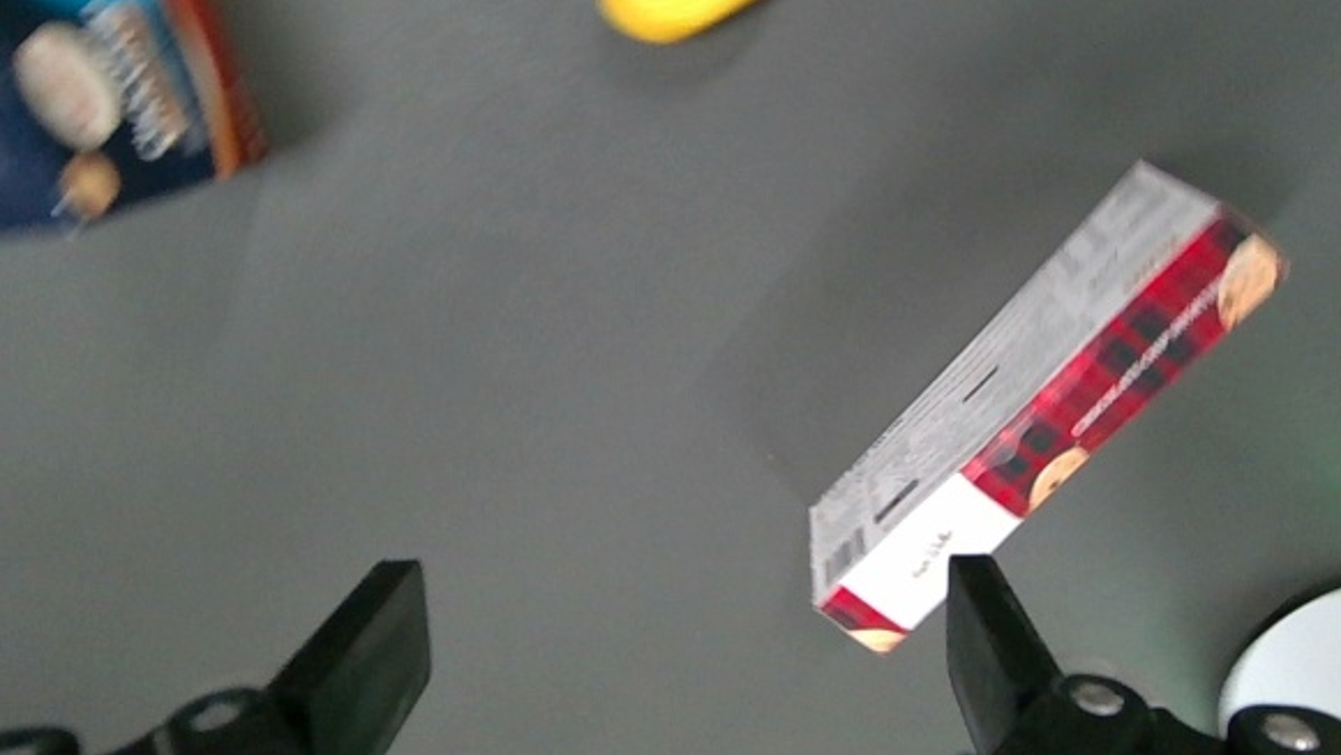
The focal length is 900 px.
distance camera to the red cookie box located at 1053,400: 34.9 centimeters
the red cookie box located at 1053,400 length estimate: 22.9 centimeters
